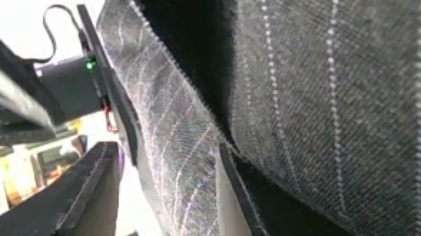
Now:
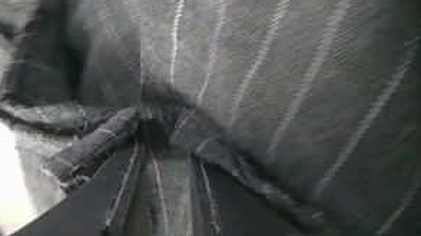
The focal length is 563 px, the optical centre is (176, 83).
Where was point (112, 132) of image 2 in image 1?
moved
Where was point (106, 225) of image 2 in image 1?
on the gripper
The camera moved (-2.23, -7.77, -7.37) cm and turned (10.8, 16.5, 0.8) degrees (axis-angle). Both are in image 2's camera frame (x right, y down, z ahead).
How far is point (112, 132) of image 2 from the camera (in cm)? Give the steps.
Match in image 1: it moved, so can't triangulate
Depth by eye ≈ 14.4 cm
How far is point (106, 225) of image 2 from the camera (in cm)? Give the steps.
Match in image 1: it moves with the camera, so can't triangulate
Depth by eye ≈ 8.9 cm
